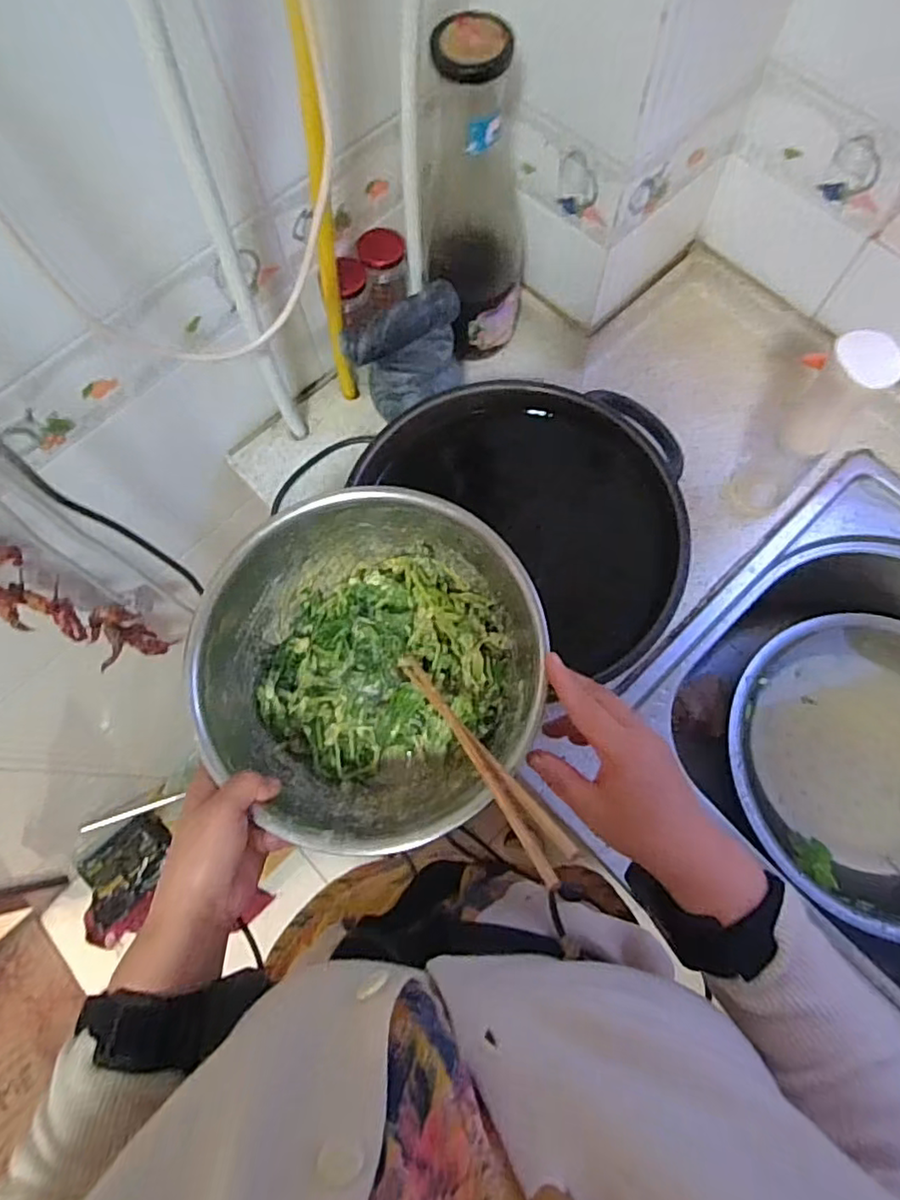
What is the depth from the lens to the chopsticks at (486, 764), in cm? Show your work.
Opposite edges: (410, 658), (560, 883)
True span parallel to the image plane ~ 18.3 cm
Span in pixels = sqrt((560 - 410)**2 + (883 - 658)**2) = 270 px
Focal length ~ 610 px
Depth = focal length * true span / span in pixels = 610 * 18.3 / 270 = 41.3 cm
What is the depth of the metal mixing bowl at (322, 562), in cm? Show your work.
Opposite edges: (365, 488), (365, 858)
True span parallel to the image plane ~ 28.4 cm
Span in pixels = 858 - 488 = 370 px
Depth = focal length * true span / span in pixels = 610 * 28.4 / 370 = 46.8 cm
